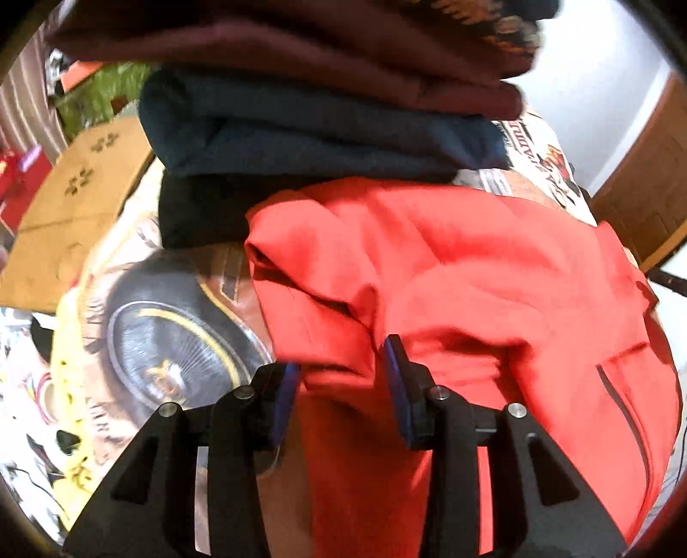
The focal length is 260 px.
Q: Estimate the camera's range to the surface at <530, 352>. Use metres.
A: About 0.114 metres.
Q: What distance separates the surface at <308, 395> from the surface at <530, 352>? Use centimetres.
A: About 12.4 centimetres.
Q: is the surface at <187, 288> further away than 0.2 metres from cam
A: No.
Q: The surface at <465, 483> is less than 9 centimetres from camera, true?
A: Yes.
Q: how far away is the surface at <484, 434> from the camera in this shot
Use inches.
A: About 2.5 inches.
